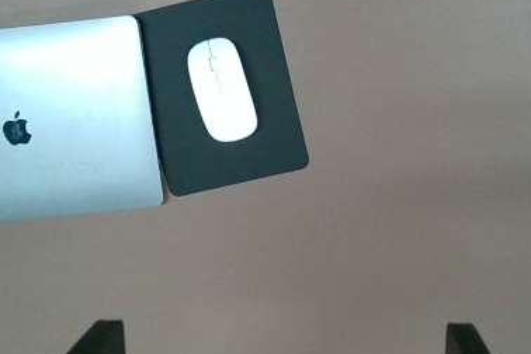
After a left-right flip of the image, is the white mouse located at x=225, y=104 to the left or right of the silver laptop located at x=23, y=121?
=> left
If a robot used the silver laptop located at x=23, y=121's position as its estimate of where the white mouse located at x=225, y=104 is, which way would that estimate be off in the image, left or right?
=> left
